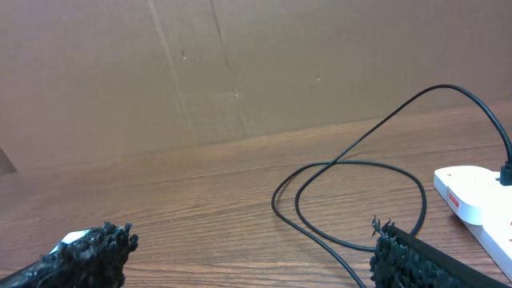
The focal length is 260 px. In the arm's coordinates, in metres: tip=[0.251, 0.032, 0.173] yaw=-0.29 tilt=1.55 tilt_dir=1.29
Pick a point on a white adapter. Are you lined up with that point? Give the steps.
White adapter: at (477, 197)
Where the gripper would land if lowered vertically: below the picture
Offset right in the picture ≈ 0.200 m
Offset up in the picture ≈ 0.145 m
Picture right, in the arm's axes = (cos(yaw), sin(yaw)) = (cos(-0.29), sin(-0.29)) = (0.958, -0.286)
Picture up, in the arm's axes = (-sin(yaw), cos(yaw)) = (0.286, 0.958)
Move = offset right × picture right + offset up × picture up = 0.200 × (0.958, -0.286) + 0.145 × (0.286, 0.958) = (0.233, 0.082) m
Target = tip + move = (0.251, 0.032) + (0.233, 0.082) = (0.484, 0.114) m
Distance to move = √(0.233² + 0.082²) = 0.247 m
Lined up (within 0.02 m)? 0.247 ≥ 0.02, so no
